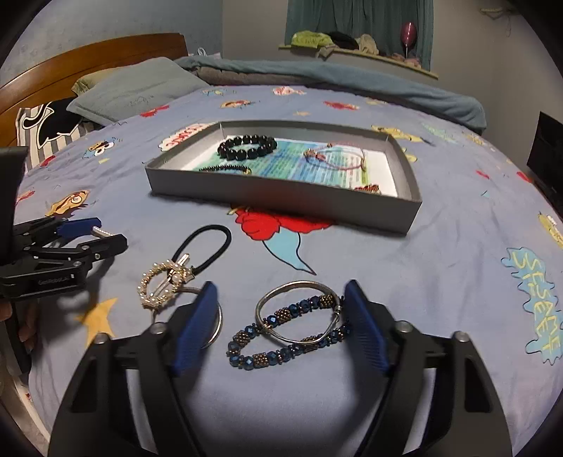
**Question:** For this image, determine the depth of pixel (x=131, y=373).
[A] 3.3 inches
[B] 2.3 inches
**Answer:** [A] 3.3 inches

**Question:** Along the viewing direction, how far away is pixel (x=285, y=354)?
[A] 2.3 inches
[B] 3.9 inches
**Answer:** [B] 3.9 inches

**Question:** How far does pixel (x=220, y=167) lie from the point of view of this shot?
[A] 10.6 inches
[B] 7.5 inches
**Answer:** [A] 10.6 inches

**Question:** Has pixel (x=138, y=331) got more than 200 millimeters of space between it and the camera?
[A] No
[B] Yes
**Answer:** [A] No

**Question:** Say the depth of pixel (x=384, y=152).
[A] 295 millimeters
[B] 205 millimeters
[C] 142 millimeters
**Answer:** [A] 295 millimeters

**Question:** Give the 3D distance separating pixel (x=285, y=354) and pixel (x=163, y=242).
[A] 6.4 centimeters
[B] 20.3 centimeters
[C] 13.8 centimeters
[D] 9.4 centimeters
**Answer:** [C] 13.8 centimeters

